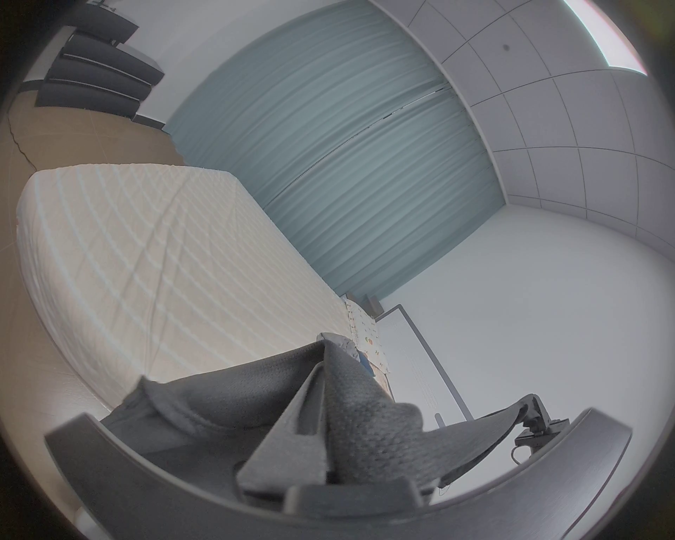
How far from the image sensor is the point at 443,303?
1.569 metres

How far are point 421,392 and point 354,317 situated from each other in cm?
81.4

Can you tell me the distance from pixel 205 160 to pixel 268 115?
789 mm

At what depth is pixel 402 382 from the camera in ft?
4.001

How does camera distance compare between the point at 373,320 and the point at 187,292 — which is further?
the point at 373,320

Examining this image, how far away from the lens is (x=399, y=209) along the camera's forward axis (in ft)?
6.041

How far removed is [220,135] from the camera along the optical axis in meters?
1.399

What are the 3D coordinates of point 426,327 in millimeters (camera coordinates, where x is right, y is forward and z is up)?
(816, 1503, -521)

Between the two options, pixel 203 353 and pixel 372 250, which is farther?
pixel 372 250

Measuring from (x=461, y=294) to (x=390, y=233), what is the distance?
96.2cm

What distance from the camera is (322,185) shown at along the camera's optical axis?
169.6 cm

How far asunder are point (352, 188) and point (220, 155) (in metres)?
1.403

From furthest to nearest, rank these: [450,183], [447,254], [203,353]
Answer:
[447,254], [450,183], [203,353]

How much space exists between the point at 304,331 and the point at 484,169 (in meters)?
2.658

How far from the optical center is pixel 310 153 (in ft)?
5.139

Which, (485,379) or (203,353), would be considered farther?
(485,379)

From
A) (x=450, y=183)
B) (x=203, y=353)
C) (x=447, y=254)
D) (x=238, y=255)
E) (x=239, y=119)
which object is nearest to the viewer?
(x=203, y=353)

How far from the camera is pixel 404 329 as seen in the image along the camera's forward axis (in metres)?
1.620

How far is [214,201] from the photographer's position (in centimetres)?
82.1

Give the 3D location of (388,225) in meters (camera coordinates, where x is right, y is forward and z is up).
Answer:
(0.562, 1.901, 0.474)

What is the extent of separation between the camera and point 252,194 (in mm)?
1669

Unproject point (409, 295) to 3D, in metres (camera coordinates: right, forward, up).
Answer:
(0.834, 1.987, -0.294)

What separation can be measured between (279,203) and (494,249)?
90.85 inches
